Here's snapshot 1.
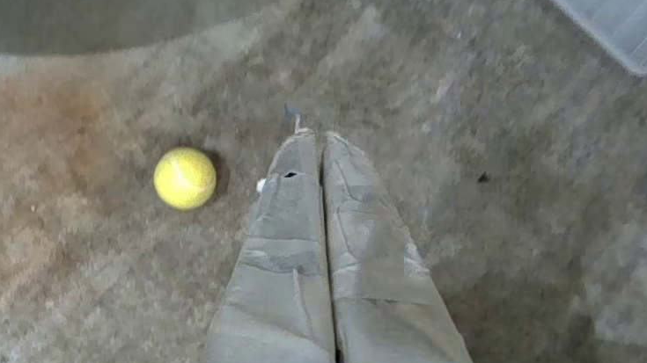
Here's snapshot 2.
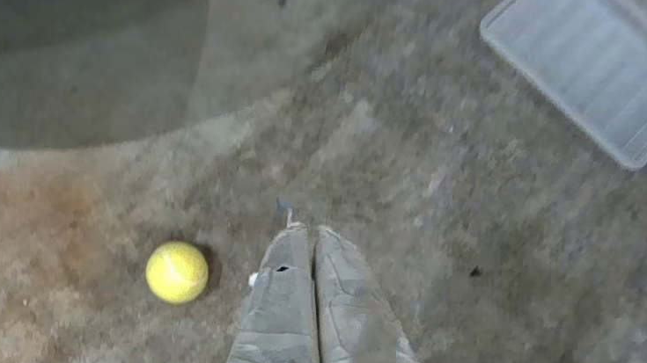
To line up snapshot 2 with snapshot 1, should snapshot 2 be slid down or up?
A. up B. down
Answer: A
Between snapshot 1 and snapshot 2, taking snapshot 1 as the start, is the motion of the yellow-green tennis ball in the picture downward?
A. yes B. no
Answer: A
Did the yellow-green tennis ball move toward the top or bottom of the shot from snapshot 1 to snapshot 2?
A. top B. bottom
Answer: B
